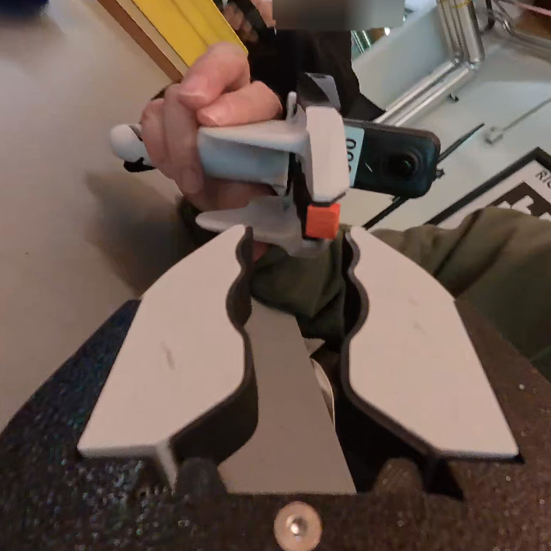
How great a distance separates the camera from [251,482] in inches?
8.02

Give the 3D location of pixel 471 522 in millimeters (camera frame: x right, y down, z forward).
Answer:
(25, 32, 49)

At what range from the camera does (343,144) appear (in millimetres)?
145

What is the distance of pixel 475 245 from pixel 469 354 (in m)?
0.382

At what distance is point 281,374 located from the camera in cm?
30.5

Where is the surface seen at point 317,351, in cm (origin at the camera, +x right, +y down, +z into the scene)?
(5.5, 9.4, 48.2)

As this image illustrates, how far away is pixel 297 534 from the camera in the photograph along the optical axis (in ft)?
0.176

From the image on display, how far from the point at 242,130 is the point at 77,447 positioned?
0.408 feet

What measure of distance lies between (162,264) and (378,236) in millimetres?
281

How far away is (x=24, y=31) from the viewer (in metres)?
0.289

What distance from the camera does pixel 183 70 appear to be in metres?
0.645

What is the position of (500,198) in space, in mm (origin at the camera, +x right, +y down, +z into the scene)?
(499, -172, 812)

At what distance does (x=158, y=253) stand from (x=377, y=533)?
235 mm

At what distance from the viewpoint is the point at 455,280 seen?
0.409 metres

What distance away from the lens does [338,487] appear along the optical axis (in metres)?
0.275

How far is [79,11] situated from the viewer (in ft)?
1.383
